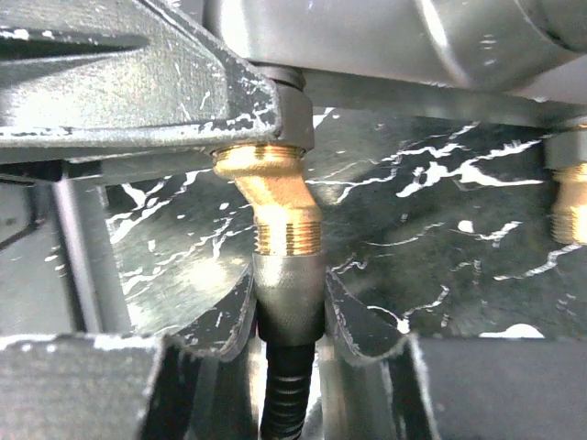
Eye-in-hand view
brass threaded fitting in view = Yes
